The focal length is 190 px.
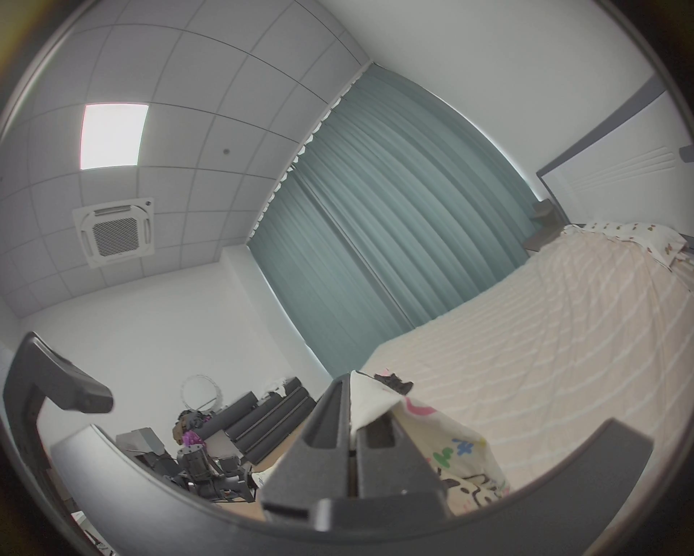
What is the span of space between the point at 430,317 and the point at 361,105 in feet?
7.895

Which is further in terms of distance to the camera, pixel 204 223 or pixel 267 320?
pixel 267 320

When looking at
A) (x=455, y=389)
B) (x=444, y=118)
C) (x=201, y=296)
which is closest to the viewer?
(x=455, y=389)

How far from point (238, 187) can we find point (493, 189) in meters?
2.792

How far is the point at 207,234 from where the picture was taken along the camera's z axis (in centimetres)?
231.6

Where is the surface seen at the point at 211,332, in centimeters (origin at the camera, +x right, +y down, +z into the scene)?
(-196.6, 79.9, 230.7)

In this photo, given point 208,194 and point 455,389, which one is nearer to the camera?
point 455,389

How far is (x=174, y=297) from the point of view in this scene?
2.164 meters

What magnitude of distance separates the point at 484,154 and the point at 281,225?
2.577m

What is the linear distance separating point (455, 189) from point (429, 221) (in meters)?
0.380

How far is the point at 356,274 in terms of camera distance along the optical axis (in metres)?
2.140

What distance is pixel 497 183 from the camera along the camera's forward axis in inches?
48.32

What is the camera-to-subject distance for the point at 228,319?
2.588m

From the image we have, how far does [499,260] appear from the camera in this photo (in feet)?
4.516

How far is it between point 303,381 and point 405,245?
2.293 metres

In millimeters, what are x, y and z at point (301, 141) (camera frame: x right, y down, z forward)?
(-571, -1738, 2030)

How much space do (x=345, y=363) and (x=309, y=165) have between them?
2715 millimetres

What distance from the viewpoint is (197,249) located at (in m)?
2.408

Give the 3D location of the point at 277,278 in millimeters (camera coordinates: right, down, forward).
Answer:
(-1100, 4, 2885)

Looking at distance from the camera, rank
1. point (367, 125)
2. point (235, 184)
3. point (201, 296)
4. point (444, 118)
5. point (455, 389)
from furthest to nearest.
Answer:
point (201, 296)
point (235, 184)
point (367, 125)
point (444, 118)
point (455, 389)

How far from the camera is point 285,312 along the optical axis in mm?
2935

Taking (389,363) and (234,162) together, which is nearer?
(389,363)

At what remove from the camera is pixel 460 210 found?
1.458 meters
